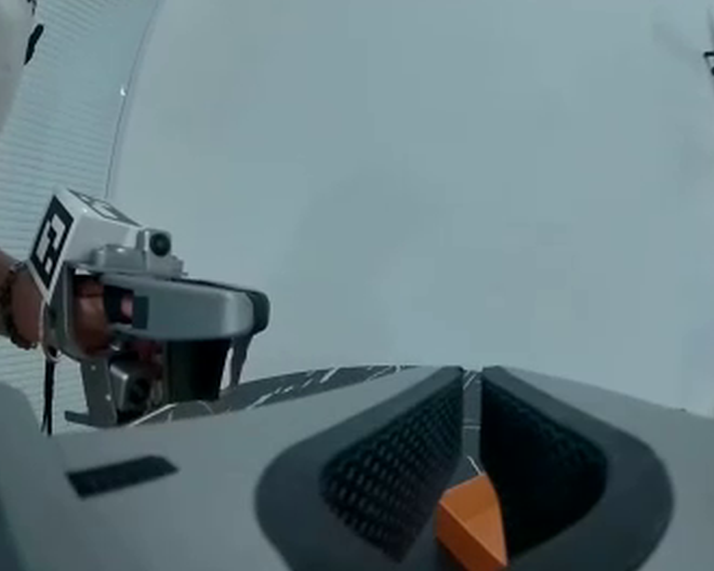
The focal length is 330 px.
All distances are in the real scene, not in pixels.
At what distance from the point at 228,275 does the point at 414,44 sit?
90.7cm

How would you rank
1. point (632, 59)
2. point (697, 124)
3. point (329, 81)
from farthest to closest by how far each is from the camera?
point (329, 81)
point (632, 59)
point (697, 124)

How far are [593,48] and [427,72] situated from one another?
17.31 inches

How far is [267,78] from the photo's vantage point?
3.204 ft

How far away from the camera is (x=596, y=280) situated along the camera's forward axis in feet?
1.924

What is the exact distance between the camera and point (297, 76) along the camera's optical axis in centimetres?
91.5

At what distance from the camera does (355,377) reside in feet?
2.467

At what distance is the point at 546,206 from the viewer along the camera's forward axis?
2.029ft

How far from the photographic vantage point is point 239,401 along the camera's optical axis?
0.635 meters

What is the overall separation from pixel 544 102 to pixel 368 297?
0.655 metres

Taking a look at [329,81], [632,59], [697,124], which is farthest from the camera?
[329,81]

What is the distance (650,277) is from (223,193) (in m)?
1.253

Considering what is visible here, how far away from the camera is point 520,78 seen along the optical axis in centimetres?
59.8

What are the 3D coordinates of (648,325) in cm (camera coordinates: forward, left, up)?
(54.0, -61.7, -12.8)

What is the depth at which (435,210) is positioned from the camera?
0.749 metres

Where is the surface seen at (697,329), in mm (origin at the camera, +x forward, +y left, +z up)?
(480, -727, -154)

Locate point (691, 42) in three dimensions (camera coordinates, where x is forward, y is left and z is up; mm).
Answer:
(353, -769, 564)

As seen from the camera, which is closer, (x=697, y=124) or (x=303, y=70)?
(x=697, y=124)

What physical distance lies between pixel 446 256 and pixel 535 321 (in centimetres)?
25.7

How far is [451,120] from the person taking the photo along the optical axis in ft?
2.294

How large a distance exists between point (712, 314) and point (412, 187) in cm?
79.4

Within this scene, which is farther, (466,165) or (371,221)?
(371,221)

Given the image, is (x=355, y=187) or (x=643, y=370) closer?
(x=643, y=370)
